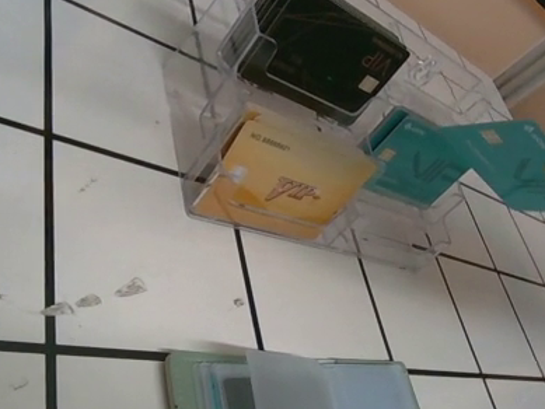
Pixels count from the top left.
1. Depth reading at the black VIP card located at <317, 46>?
About 286 millimetres
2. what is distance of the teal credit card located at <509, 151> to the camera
About 286 millimetres
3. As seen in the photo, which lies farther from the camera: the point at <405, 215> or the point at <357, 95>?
The point at <405, 215>
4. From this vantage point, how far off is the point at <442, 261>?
About 432 millimetres
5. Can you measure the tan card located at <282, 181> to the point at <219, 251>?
About 50 millimetres
